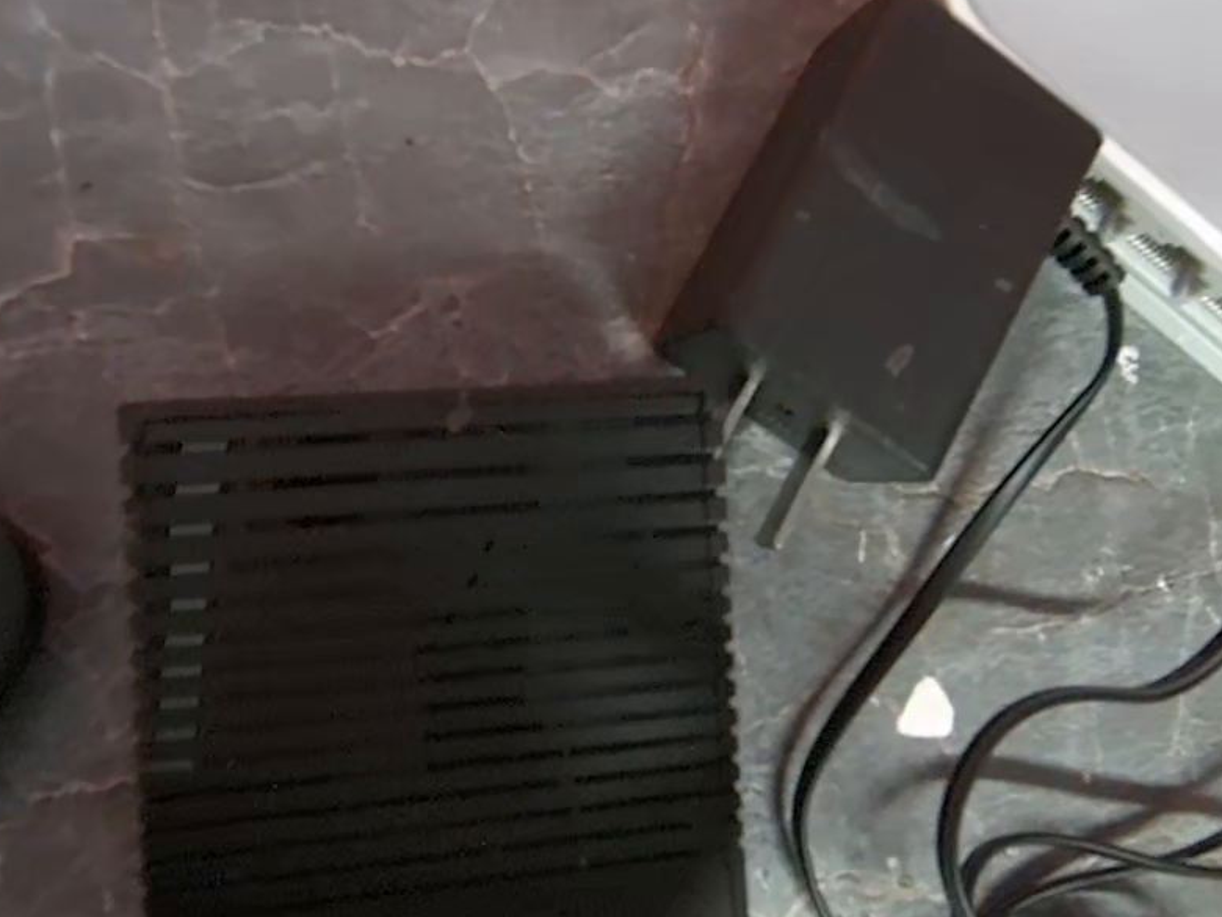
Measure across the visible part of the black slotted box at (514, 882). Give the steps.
Actual span ~ 6.6 cm
Endpoints: (144, 898), (745, 873)
Span in the image = sqrt((745 - 144)**2 + (898 - 873)**2) = 602 px
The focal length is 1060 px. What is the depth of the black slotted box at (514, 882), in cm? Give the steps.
Depth = focal length * actual span / span in the image = 1060 * 6.6 / 602 = 11.6 cm
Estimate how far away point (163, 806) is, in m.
0.110
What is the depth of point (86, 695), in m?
0.134
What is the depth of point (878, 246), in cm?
12.8
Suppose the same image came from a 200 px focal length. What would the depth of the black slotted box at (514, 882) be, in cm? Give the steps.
Depth = focal length * actual span / span in the image = 200 * 6.6 / 602 = 2.2 cm
